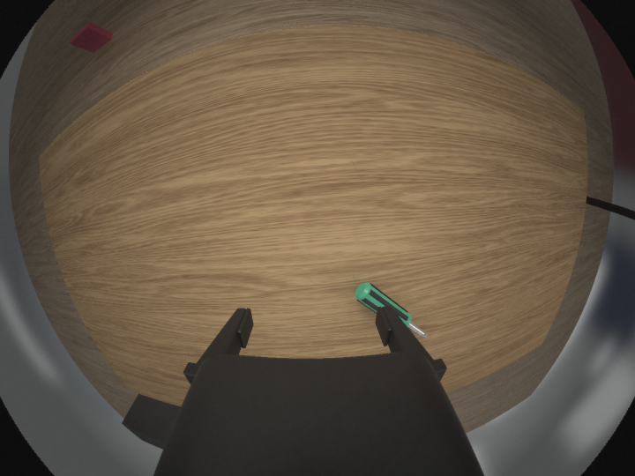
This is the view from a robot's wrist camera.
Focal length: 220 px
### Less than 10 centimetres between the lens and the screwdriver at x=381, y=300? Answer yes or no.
no

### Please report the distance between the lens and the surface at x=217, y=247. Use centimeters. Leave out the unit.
20.2

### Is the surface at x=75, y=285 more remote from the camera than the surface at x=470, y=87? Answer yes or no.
yes

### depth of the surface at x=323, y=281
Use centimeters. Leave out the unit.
21.6

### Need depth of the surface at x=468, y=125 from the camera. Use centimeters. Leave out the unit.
17.1

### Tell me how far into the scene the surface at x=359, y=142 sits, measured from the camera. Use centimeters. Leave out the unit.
17.8

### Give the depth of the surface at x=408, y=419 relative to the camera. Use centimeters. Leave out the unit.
3.0

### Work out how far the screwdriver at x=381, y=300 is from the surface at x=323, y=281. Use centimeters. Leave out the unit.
6.0

